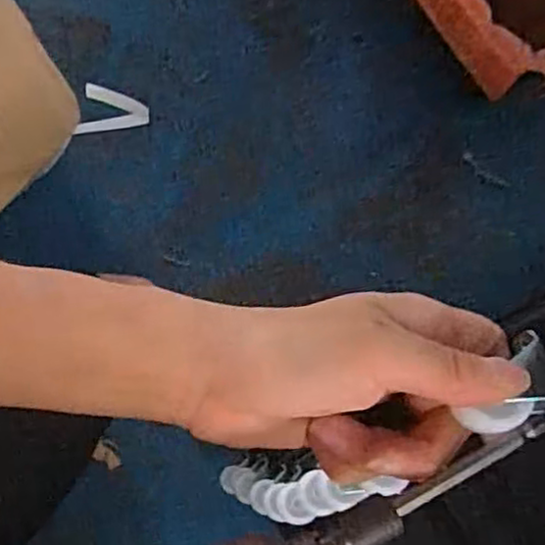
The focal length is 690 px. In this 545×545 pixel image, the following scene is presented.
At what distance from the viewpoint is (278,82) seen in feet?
2.996

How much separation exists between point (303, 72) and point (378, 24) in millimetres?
97

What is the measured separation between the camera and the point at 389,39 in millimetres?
902

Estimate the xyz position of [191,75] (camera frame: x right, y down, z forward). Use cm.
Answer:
(-10.9, -23.8, 89.8)

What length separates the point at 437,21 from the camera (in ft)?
2.716

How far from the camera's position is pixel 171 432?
2.380 feet

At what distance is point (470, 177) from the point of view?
35.03 inches

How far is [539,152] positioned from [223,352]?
69.2 centimetres

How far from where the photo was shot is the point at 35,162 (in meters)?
0.648

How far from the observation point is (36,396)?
0.289 m

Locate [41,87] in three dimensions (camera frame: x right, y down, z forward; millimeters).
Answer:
(-220, -172, 650)

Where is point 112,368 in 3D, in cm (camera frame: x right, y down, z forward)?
(-6.6, 3.9, 27.1)

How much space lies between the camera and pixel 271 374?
25.6cm

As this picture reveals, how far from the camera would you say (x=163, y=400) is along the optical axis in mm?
274

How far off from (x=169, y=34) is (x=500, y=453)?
75.6 centimetres
